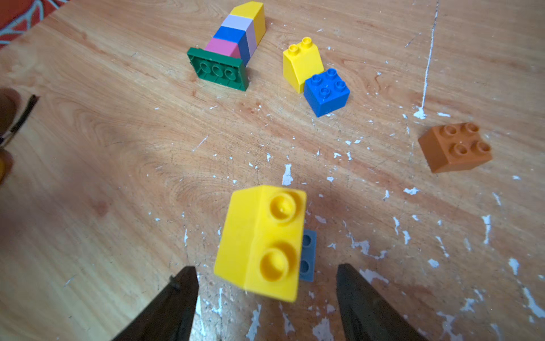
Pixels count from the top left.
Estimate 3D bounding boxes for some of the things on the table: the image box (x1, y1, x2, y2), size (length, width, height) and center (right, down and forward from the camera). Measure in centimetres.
brown toy block: [418, 122, 492, 173], [3.6, 3.4, 2.3], [14.7, -1.6, 16.0] cm
blue toy block: [304, 68, 350, 117], [3.5, 3.4, 2.4], [5.1, -6.9, 18.9] cm

